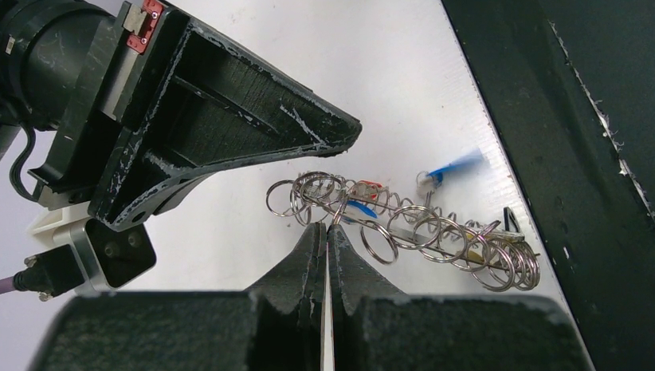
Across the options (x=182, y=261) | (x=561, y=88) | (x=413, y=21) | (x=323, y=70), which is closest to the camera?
(x=561, y=88)

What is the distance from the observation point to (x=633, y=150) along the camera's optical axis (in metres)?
0.214

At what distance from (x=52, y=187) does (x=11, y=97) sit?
0.219ft

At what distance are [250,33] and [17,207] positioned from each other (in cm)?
49.4

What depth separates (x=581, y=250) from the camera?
0.739 ft

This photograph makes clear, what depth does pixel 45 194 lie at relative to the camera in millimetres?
143

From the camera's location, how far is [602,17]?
0.233 m

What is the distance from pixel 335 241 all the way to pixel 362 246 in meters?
0.218

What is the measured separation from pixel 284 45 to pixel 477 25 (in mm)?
234

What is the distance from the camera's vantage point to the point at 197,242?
500 mm

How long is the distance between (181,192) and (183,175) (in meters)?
0.041

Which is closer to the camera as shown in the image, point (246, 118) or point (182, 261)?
point (246, 118)

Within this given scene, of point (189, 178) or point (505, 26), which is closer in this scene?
point (189, 178)

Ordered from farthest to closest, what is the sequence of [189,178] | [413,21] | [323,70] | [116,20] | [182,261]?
[182,261] > [323,70] > [413,21] > [189,178] > [116,20]

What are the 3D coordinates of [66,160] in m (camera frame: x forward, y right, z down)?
(0.145, -0.110, -0.010)

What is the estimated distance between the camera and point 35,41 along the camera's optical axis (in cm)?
14.8

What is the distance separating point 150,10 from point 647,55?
0.285 meters

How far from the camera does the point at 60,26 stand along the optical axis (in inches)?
5.92

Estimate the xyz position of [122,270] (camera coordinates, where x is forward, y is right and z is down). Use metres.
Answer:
(0.200, -0.119, 0.049)

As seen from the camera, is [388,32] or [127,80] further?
[388,32]

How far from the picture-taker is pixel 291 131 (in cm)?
15.1

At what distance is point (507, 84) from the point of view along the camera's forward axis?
266mm

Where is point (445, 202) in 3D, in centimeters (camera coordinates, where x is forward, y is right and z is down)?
(28.6, 9.8, 1.4)
